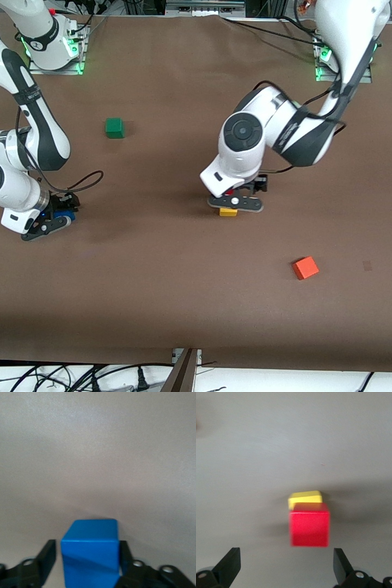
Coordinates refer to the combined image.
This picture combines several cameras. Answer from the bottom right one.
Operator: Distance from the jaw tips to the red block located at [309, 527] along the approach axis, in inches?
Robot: 2.0 in.
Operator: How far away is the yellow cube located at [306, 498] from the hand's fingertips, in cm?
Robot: 11.5 cm.
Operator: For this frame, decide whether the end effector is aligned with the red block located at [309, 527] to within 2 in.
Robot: Yes.
